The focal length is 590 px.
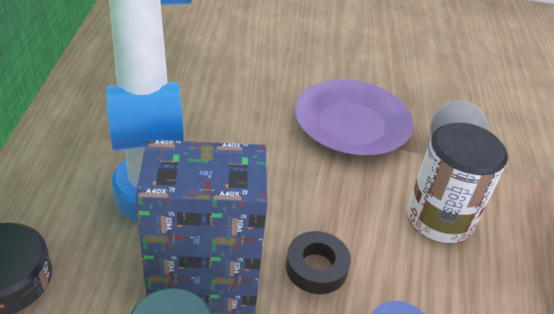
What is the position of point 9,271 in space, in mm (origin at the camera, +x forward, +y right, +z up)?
(508, -231, -98)

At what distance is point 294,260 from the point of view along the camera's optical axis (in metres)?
0.562

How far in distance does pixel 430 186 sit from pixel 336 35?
39.3cm

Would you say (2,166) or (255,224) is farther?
(2,166)

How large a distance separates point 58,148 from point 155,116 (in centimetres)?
20.4

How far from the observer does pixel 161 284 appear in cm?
49.7

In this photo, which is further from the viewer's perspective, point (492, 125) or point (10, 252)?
point (492, 125)

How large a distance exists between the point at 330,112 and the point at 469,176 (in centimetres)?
24.9

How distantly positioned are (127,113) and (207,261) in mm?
151

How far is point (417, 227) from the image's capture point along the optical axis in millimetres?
620

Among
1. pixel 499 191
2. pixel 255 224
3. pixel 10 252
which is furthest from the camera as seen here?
pixel 499 191

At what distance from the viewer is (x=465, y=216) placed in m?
0.584

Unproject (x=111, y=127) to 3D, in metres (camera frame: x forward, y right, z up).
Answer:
(0.519, -0.146, 0.026)

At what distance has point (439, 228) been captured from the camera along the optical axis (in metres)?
0.601

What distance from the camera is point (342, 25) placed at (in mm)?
929

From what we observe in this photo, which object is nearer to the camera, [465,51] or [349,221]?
[349,221]

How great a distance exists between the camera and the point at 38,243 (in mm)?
532

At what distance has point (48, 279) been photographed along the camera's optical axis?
0.534 m

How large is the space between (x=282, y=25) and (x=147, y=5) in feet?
1.342

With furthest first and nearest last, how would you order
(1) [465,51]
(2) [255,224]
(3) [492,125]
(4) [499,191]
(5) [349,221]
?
(1) [465,51]
(3) [492,125]
(4) [499,191]
(5) [349,221]
(2) [255,224]

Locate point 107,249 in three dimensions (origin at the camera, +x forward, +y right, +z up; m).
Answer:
(0.576, -0.166, -0.090)

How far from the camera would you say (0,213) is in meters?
0.597

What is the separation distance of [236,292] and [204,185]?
12.0 centimetres
